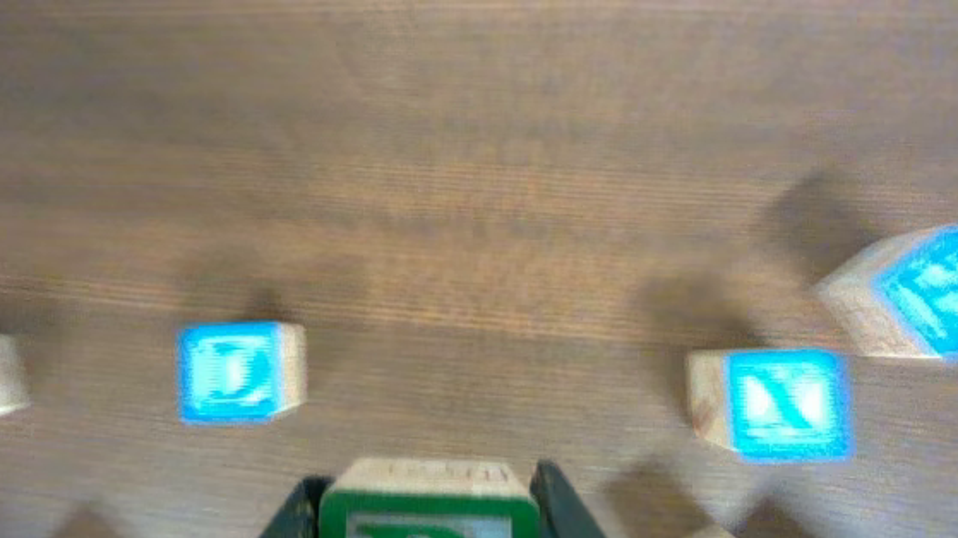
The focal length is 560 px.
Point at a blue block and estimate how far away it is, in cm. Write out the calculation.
Pixel: (785, 384)
Edge pixels: (731, 408), (847, 402)
Span in the image = sqrt((847 - 731)^2 + (408 - 402)^2) = 116 px
Actual span ≈ 3.3 cm
Distance = focal length * actual span / span in the image = 560 * 3.3 / 116 = 15.9 cm
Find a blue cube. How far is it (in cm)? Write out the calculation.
Pixel: (240, 358)
Edge pixels: (242, 322), (242, 422)
Span in the image = 422 - 322 = 100 px
Actual span ≈ 3.2 cm
Distance = focal length * actual span / span in the image = 560 * 3.2 / 100 = 17.9 cm
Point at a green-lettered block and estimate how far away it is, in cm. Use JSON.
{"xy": [427, 521], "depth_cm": 7.3}
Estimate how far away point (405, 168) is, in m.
0.207
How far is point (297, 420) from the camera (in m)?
0.206
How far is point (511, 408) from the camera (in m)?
0.199
